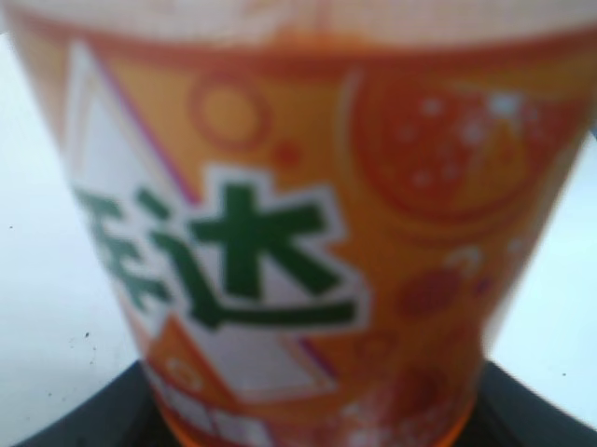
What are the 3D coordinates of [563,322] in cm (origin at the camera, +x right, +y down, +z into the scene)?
(11.5, 5.0, 20.1)

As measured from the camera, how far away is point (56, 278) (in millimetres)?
213

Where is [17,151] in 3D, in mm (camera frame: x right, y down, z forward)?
(-171, -35, 281)

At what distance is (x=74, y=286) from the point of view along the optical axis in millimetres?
210

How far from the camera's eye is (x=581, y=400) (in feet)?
0.572

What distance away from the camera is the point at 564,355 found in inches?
7.43

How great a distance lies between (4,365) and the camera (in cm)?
17.5

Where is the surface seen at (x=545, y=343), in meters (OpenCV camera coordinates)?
(0.103, 0.056, 0.193)

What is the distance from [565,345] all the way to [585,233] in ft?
0.251

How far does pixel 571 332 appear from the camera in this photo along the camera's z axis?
197 millimetres

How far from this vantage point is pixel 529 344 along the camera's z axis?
19.3cm

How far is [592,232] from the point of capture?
0.242 meters

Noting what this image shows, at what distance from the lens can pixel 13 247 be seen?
0.742ft

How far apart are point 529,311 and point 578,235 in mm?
64
